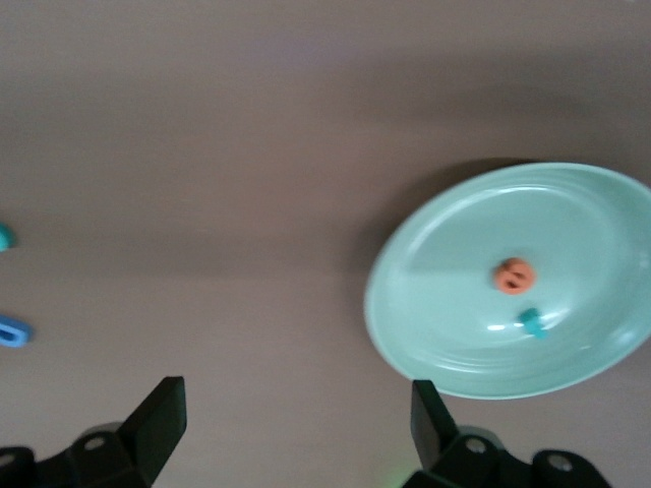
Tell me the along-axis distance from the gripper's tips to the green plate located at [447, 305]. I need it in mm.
129
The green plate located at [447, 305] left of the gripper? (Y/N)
N
